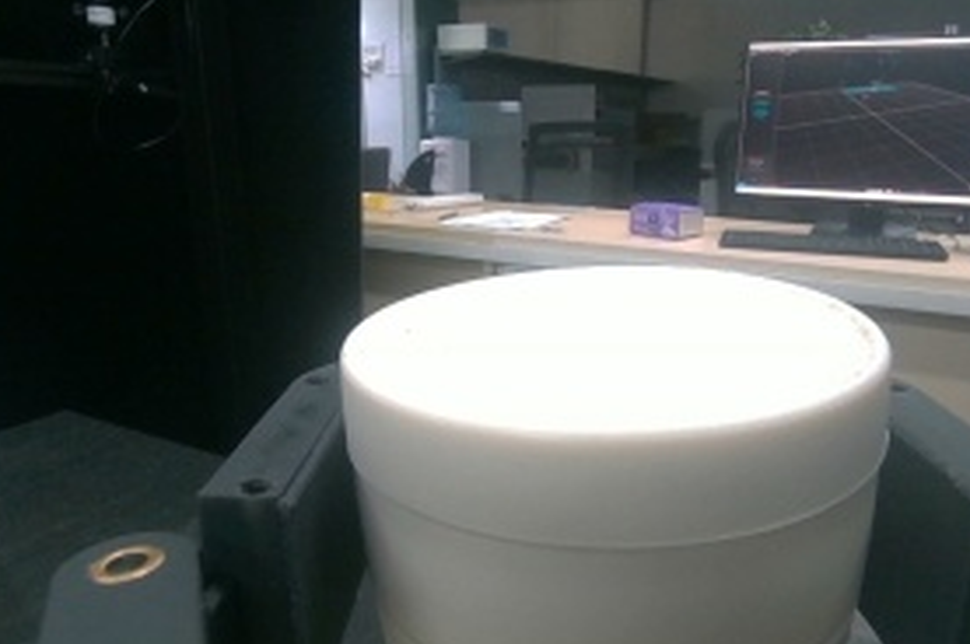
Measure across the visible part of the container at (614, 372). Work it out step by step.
Real size ≈ 4.9 cm
Edge pixels: (362, 521), (870, 521)
Size in the image = 870 - 362 = 508 px
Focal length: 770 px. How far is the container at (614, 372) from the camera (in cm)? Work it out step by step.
Distance from the camera = focal length · real size / size in the image = 770 · 4.9 / 508 = 7.4 cm
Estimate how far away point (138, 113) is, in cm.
137.0
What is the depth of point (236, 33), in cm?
140.7
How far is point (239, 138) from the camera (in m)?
1.49
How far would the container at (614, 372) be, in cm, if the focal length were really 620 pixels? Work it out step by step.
Distance from the camera = focal length · real size / size in the image = 620 · 4.9 / 508 = 6.0 cm
